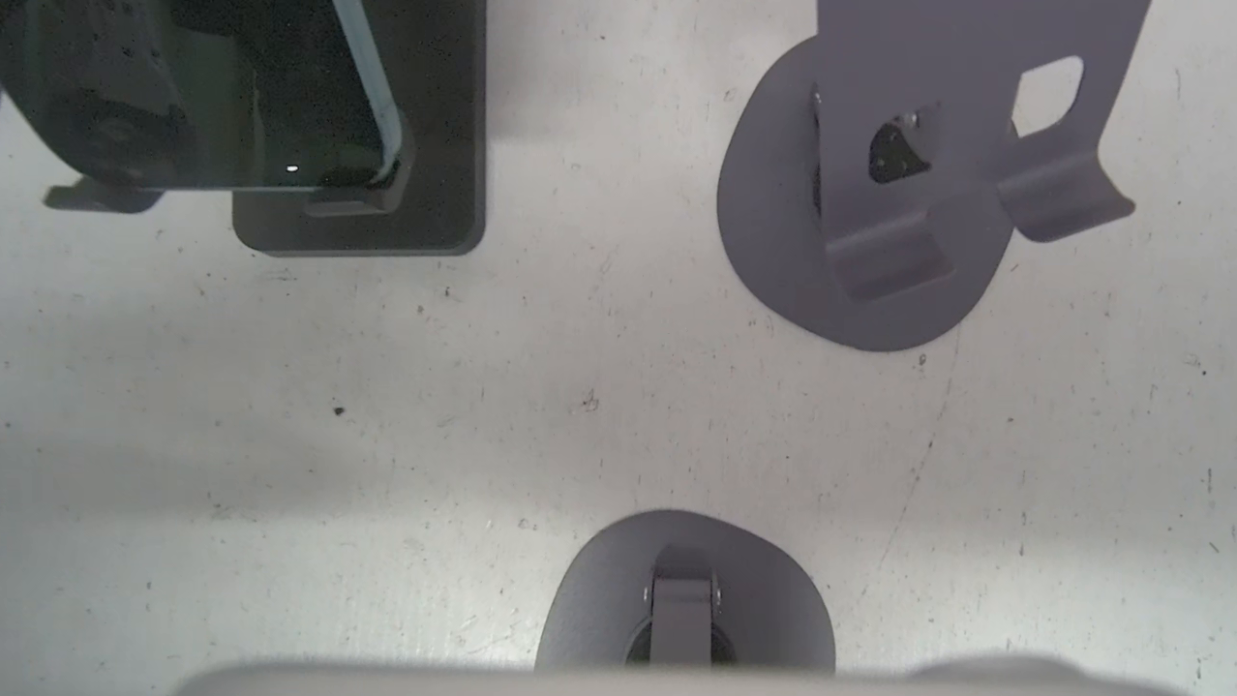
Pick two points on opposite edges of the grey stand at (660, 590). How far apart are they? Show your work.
True span ~ 7.4 cm
Opposite edges: (559, 589), (818, 592)
Span in the image = sqrt((818 - 559)**2 + (592 - 589)**2) = 259 px
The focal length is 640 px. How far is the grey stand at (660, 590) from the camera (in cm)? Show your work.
Depth = focal length * true span / span in the image = 640 * 7.4 / 259 = 18.3 cm
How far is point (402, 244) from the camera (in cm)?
18.7
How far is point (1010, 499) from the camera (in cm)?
18.3
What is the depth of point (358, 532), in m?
0.190
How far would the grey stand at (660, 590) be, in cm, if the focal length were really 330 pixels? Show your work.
Depth = focal length * true span / span in the image = 330 * 7.4 / 259 = 9.4 cm
